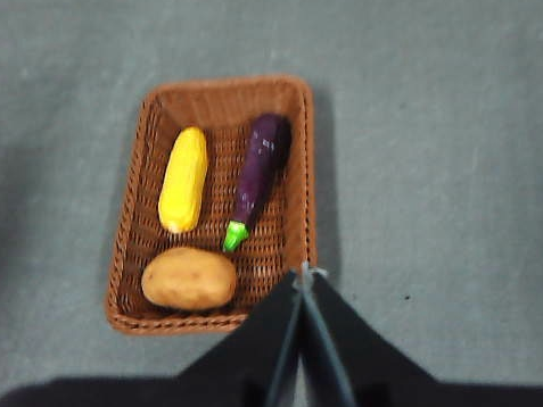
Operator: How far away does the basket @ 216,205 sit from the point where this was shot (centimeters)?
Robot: Approx. 56.9 cm
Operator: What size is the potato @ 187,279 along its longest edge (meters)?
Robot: Approx. 0.085 m
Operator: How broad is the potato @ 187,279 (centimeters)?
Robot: Approx. 5.7 cm
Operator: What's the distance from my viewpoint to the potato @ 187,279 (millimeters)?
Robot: Approx. 468 mm
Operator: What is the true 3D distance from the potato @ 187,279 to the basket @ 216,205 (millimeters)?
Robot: Approx. 119 mm
